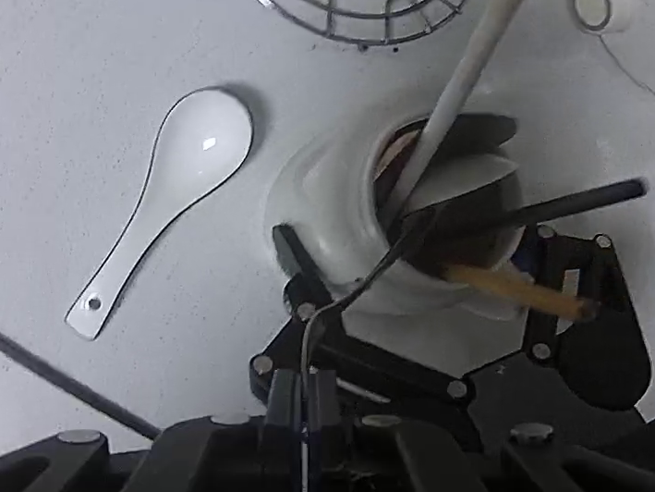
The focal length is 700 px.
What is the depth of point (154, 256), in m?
0.351
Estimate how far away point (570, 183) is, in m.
0.423
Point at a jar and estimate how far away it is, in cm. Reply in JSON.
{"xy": [326, 201], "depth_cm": 27.1}
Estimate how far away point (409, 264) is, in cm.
25.7
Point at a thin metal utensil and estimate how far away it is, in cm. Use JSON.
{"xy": [363, 284], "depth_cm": 26.6}
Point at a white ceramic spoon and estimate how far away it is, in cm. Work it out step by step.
Location: (178, 191)
Endpoints: (66, 312), (238, 97)
Apparent span = √((238 − 66)² + (312 − 97)²) = 275 px
True span ≈ 14.1 cm
Depth = focal length × true span / apparent span = 700 × 14.1 / 275 = 35.9 cm
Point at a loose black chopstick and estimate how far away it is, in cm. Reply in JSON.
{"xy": [30, 362], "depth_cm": 32.9}
